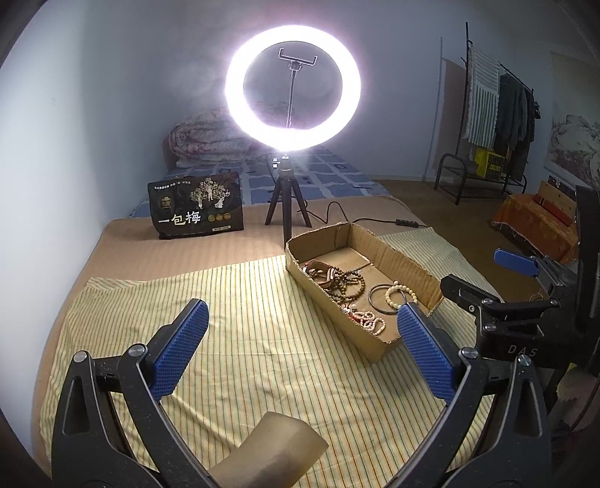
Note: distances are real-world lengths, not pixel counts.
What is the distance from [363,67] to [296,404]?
6.769 ft

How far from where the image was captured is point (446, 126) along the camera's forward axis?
6.027 feet

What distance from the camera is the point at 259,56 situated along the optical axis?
13.01 inches

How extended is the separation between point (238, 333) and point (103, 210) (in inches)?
23.36

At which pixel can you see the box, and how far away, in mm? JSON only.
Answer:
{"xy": [394, 259], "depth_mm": 419}

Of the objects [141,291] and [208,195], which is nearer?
[141,291]

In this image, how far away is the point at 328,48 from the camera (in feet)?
1.038

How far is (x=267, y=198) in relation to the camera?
78.1 centimetres

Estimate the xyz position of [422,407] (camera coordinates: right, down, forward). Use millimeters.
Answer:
(164, 229, 217)

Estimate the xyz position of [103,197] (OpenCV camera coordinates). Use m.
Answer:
(-0.610, -0.124, 0.515)

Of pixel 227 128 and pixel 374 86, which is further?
pixel 374 86

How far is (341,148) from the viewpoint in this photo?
181.5 cm

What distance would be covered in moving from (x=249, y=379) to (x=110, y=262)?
450 millimetres

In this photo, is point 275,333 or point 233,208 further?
point 233,208

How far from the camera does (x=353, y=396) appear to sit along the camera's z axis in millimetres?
245

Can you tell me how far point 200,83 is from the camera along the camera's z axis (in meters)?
1.161

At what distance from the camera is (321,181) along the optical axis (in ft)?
3.077

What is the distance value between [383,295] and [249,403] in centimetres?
28.8
